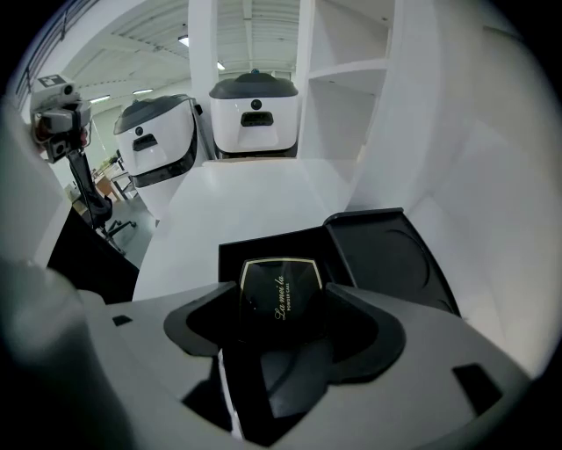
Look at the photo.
The range offset of the surface at (266, 171) beyond the surface at (165, 221) is 0.128 meters.
The surface at (325, 267) lies at roughly 0.152 meters from the camera.
Between the surface at (239, 214) and the surface at (169, 173), the distance is 0.810 meters.
The distance from the camera to the surface at (169, 173) comes out to 0.669 meters.
